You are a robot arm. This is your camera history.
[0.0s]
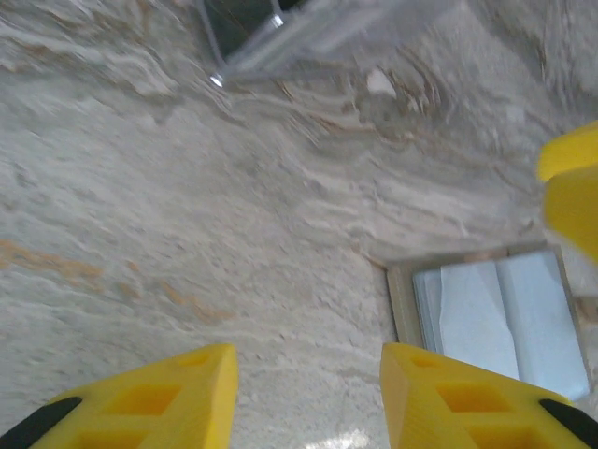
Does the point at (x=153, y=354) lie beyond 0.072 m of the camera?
Yes.

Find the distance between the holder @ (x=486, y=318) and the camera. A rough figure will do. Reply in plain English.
Along the camera's viewing axis, the holder @ (x=486, y=318) is 0.22 m out.

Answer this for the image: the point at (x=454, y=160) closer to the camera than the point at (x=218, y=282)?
No.

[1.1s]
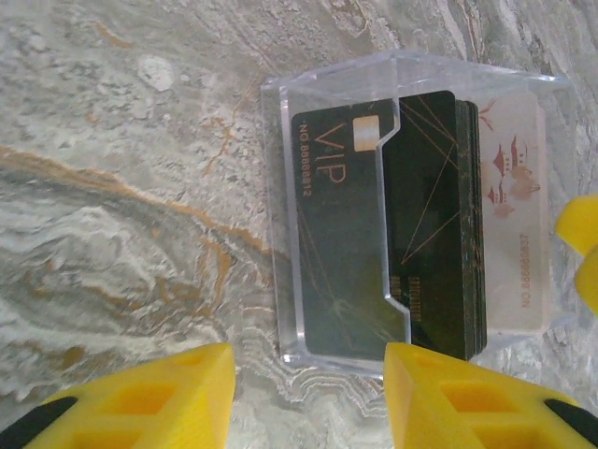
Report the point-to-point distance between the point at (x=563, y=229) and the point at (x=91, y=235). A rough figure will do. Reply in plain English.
The Euclidean distance from the point at (x=563, y=229) to the point at (x=91, y=235) measures 0.17 m.

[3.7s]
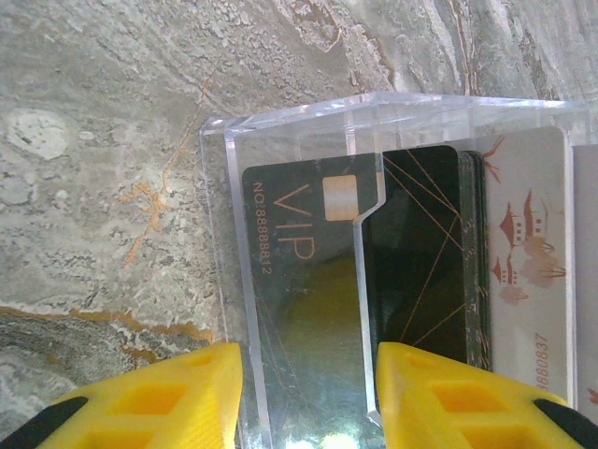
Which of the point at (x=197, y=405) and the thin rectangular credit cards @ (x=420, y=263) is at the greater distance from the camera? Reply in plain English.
Of the two, the point at (x=197, y=405) and the thin rectangular credit cards @ (x=420, y=263), the farther is the thin rectangular credit cards @ (x=420, y=263).

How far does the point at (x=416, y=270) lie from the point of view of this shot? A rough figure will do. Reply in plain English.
The distance between the lens and the point at (x=416, y=270) is 0.09 m.

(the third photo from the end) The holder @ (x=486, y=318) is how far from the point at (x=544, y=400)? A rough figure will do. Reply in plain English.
The real-world distance between the point at (x=544, y=400) and the holder @ (x=486, y=318) is approximately 0.18 m.

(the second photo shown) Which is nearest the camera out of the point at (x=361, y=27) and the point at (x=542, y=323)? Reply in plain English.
Of the point at (x=542, y=323) and the point at (x=361, y=27), the one nearer the lens is the point at (x=542, y=323).

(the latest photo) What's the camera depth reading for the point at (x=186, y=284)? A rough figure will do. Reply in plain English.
The camera sees the point at (x=186, y=284) at a depth of 0.10 m.

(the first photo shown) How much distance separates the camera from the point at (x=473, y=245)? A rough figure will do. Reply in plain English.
The point at (x=473, y=245) sits 0.23 m from the camera.

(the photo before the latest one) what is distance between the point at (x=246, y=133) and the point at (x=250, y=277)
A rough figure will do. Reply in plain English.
From the point at (x=246, y=133) to the point at (x=250, y=277) it is 0.05 m.

